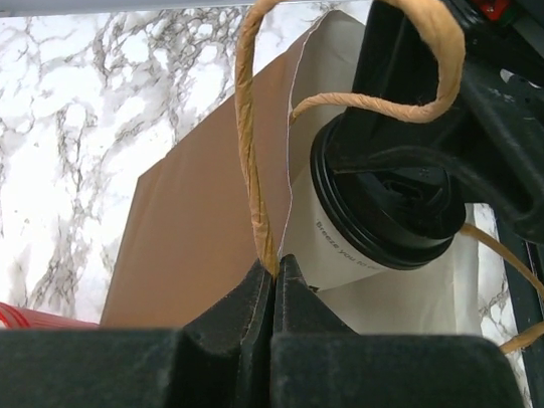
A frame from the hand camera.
[INFO] est. distance the surface at (347,243) to the surface at (251,282): 88 mm
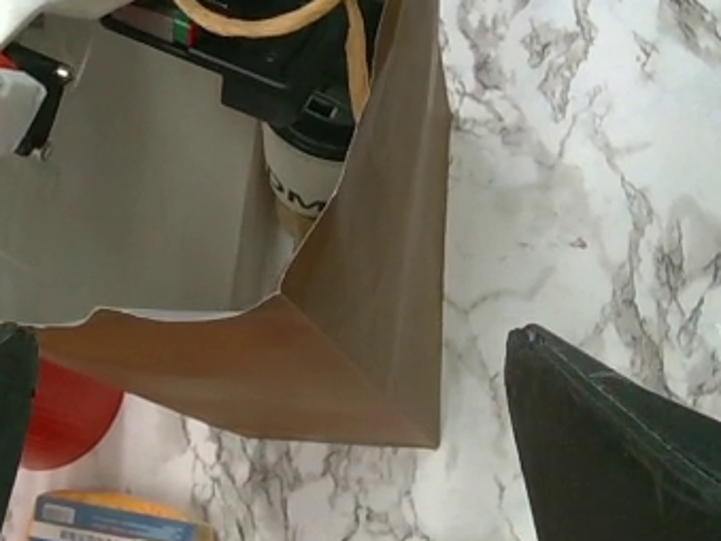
[INFO] est. distance the surface at (592,1) to the surface at (279,361): 374 mm
